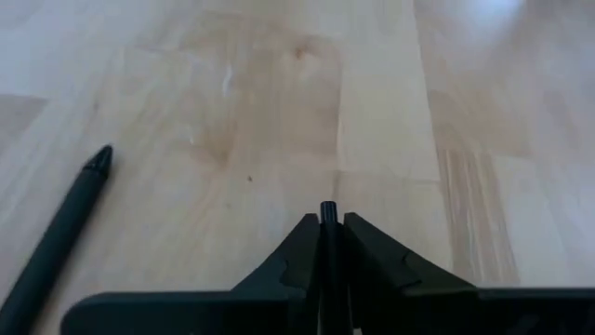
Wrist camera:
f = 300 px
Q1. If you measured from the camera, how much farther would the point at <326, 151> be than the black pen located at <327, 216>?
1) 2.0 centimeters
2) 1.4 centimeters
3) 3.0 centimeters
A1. 3

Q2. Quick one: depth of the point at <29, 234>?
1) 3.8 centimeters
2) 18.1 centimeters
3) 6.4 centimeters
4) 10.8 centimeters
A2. 4

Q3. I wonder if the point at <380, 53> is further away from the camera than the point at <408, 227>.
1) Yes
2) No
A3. 1

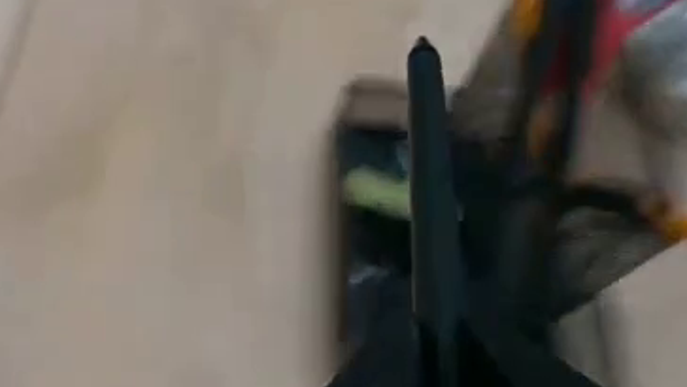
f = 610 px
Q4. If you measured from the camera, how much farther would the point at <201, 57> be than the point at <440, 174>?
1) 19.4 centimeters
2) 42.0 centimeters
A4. 1

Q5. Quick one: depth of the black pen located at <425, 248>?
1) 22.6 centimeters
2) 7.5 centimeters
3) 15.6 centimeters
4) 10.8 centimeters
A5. 4

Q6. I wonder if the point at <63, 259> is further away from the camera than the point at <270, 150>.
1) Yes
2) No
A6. 2

